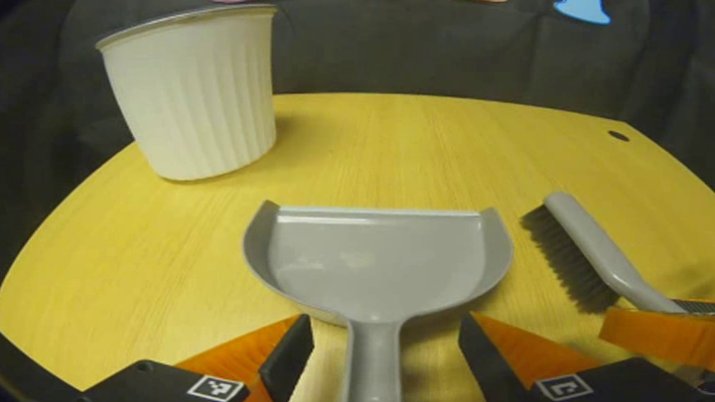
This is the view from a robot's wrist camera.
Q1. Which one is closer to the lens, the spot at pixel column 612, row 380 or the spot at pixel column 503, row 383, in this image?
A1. The spot at pixel column 612, row 380.

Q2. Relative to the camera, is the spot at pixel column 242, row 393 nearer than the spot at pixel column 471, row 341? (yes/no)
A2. Yes.

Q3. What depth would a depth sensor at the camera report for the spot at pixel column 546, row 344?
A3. Approximately 0.095m.

